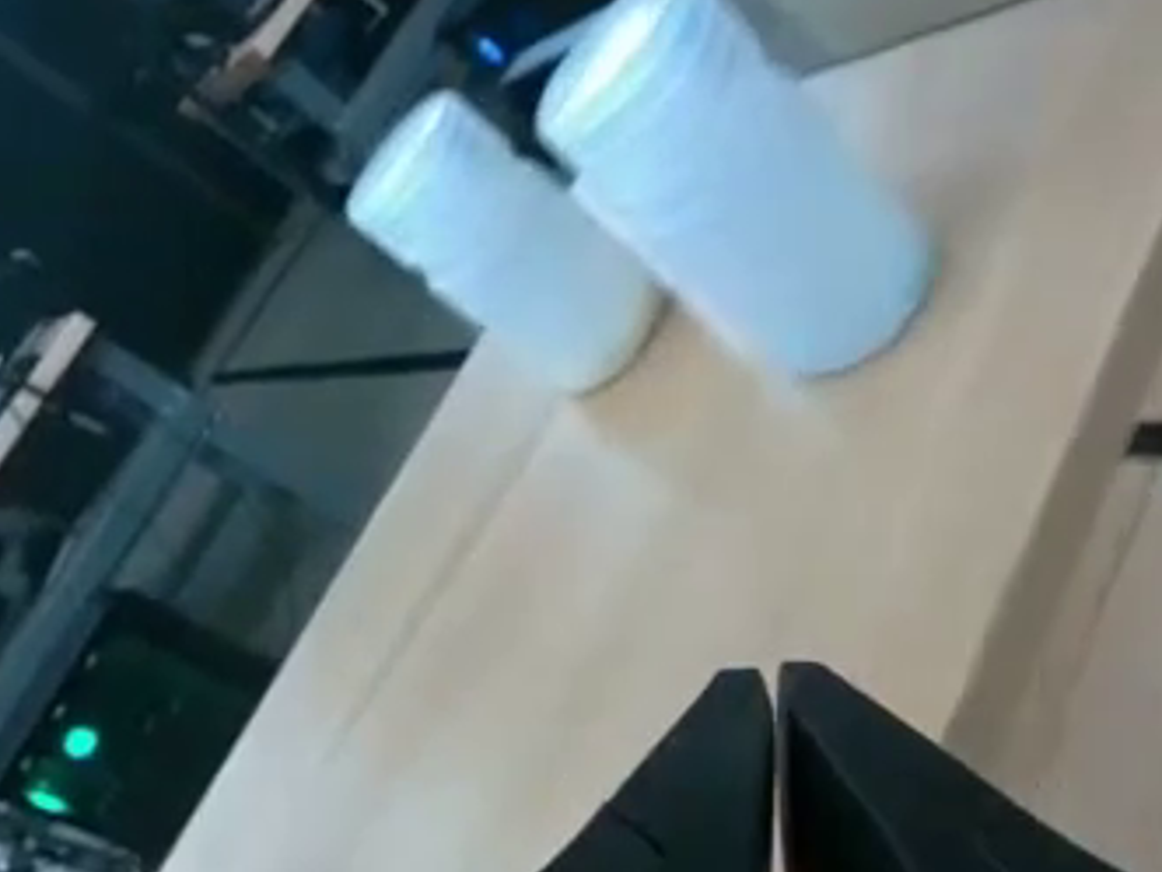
is the white bottle at (775,239) thinner than 2 cm across
Reply YES or NO.
NO.
Measure longest side of the white bottle at (775,239). Reply in plain English.
It measures roughly 6.3 cm.
